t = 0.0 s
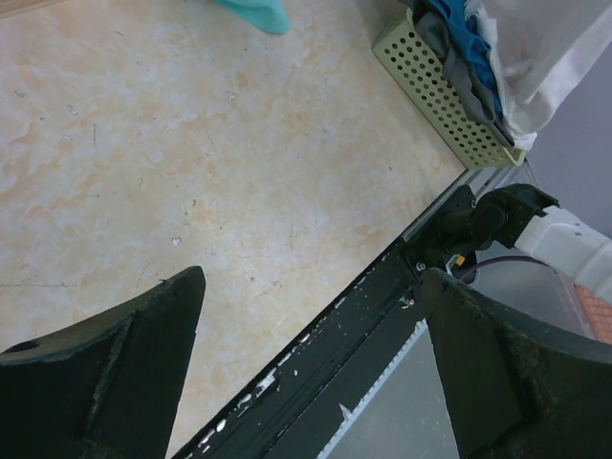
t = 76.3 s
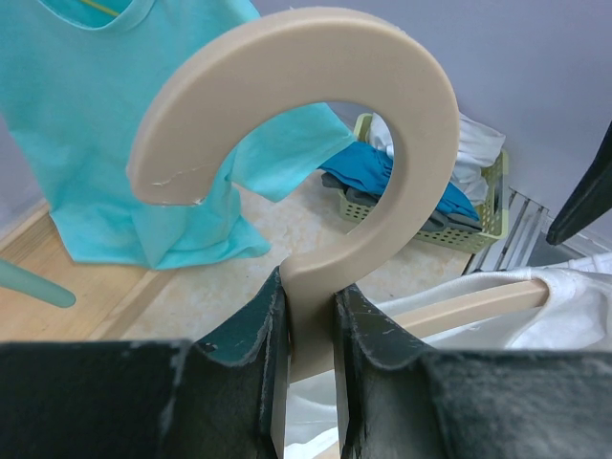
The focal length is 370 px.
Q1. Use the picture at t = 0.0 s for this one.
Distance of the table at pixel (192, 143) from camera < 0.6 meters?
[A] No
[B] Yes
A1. B

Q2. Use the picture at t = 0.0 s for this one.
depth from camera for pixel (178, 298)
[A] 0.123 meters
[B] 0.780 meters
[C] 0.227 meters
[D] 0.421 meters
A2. A

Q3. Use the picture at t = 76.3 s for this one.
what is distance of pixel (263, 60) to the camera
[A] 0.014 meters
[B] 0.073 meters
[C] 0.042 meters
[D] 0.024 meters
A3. B

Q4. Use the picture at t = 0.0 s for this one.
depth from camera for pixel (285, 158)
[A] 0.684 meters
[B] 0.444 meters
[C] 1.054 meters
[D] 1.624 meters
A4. B

